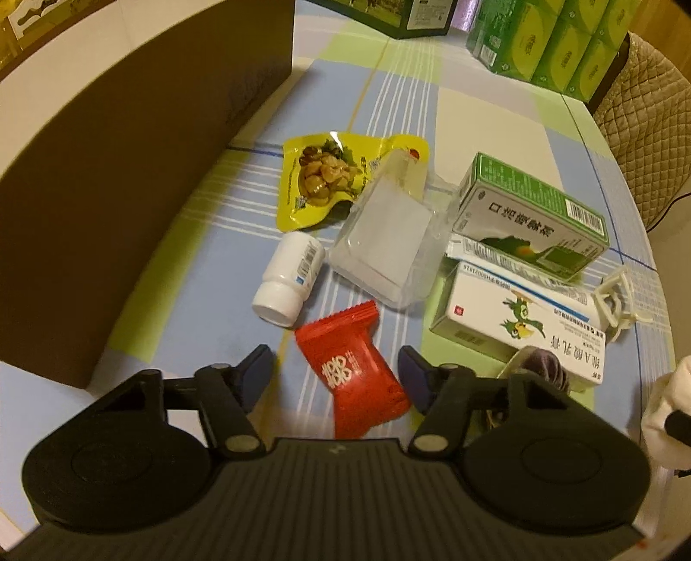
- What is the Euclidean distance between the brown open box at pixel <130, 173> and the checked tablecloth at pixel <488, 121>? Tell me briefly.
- Estimated: 33.1 cm.
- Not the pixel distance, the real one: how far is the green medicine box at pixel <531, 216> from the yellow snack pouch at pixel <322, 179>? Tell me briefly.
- About 13.9 cm.
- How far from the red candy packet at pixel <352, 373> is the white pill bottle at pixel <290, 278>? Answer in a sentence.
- It's about 5.6 cm.
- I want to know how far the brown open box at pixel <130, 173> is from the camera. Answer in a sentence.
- The depth is 13.6 cm.
